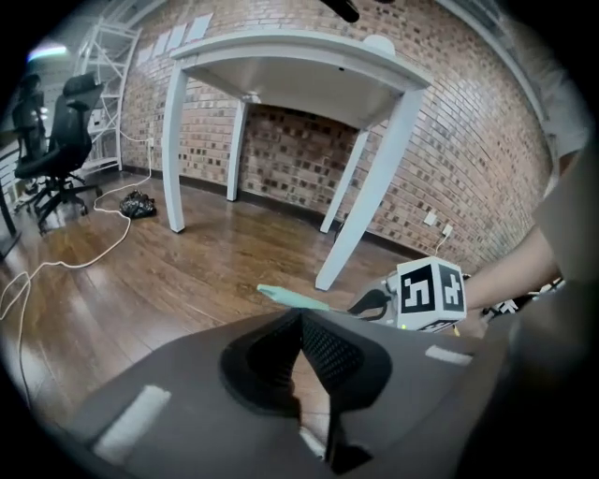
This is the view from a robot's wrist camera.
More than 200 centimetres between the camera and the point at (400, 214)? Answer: No.
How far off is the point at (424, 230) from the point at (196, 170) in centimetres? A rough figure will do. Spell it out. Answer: One hundred ninety-four centimetres.
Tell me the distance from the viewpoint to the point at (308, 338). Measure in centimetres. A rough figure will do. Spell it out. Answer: Nine centimetres.
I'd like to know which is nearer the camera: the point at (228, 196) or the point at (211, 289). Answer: The point at (211, 289).
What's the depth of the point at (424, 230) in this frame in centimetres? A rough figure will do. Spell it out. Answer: Ninety-two centimetres.
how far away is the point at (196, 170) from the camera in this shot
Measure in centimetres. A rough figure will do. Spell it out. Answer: Ninety-five centimetres.
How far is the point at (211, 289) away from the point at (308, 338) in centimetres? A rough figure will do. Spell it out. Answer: Forty-five centimetres.
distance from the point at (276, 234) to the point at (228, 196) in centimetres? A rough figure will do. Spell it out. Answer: Fifty-one centimetres.
